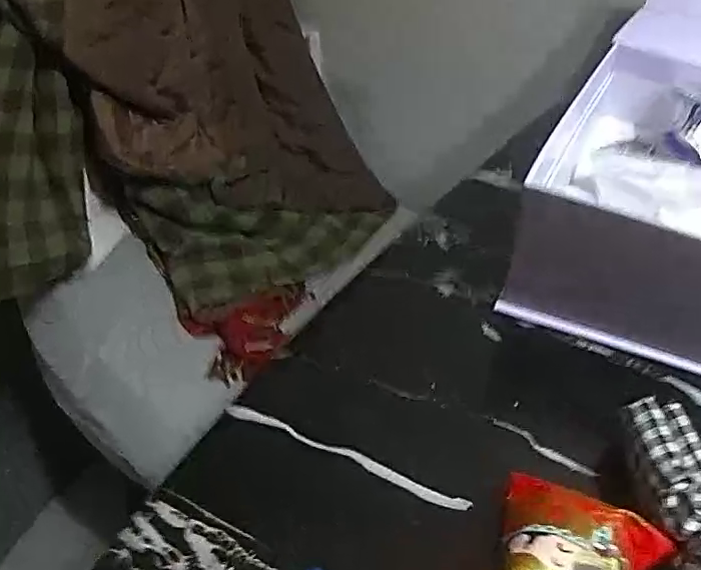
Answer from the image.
Identify the one closer to the camera: point (365, 341) or point (602, 134).
[A] point (365, 341)
[B] point (602, 134)
=> A
Identify the one closer to the camera: point (77, 101) or point (662, 217).
[A] point (77, 101)
[B] point (662, 217)
=> B
Let me know the depth of point (614, 335).
[A] 4 inches
[B] 1 inch
[C] 9 inches
[D] 2 inches
=> C
How far is point (659, 288) from where the picture was taken?
[A] 8 inches
[B] 15 inches
=> A
Based on this photo, what's the distance between point (365, 341) and point (602, 134)?
[A] 4 inches
[B] 9 inches
=> B
Calculate the distance from point (659, 288) to point (77, 101).
[A] 34 inches
[B] 23 inches
=> B
Find the distance between point (662, 217) and point (614, 335). A rough figure will do.
=> 2 inches.
